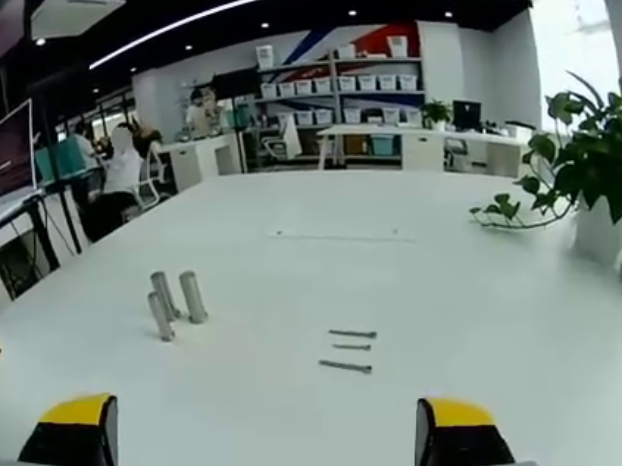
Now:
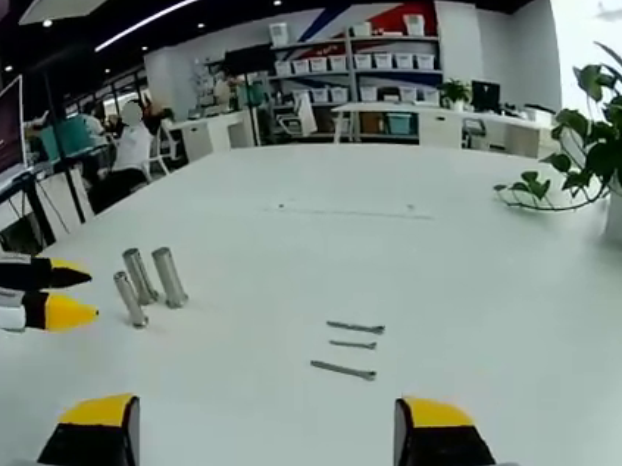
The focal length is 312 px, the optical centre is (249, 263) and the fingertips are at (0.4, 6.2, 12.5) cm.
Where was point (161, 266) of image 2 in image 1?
[186, 288]
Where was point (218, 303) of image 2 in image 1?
[235, 319]
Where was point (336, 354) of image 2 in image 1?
[339, 354]
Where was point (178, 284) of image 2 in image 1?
[200, 303]
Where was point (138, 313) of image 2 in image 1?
[167, 329]
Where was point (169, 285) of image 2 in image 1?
[193, 304]
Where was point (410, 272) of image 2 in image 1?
[396, 288]
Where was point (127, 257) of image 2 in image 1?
[154, 280]
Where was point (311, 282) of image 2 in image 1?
[313, 300]
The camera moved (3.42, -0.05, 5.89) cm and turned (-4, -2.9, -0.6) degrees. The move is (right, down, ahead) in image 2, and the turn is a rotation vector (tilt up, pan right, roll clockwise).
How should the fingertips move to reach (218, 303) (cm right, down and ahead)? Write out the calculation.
Same point in image 1: (235, 319)
Lens distortion: small
Without the rotation = (235, 319) rotated by (4, 2.9, 0.6) degrees = (250, 297)
Disparity in x = 250 - 218 = 32 px
Pixels from centre = 250 - 249 = 1 px
Depth = (focal length * move right - pixels from centre * move ahead) / disparity = (312 * 3.42 - 1 * 5.89) / 32 = (1067.04 - 5.89) / 32 = 1061.15 / 32 = 33.2 cm
Right of the camera = (x - centre x) * depth / focal length = (218 - 249) * 33.2 / 312 = -3.3 cm
Down from the camera = (y - centre y) * depth / focal length = (303 - 263) * 33.2 / 312 = 4.3 cm
Offset = (right, down, depth) - fingertips = (-3.3, 4.3, 33.2) - (0.4, 6.2, 12.5) = (-3.7, -1.9, 20.7) cm
Between the fingers? no
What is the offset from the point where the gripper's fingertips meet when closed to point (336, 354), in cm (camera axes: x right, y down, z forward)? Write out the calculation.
Same point in image 1: (339, 354)
Lens distortion: too large to triangulate
Estimated depth: about 23.7 cm
Right of the camera: about 7.0 cm
Down from the camera: about 7.3 cm
Offset = (right, down, depth) - fingertips = (7.0, 7.3, 23.7) - (0.4, 6.2, 12.5) = (6.6, 1.1, 11.2) cm
Between the fingers? no
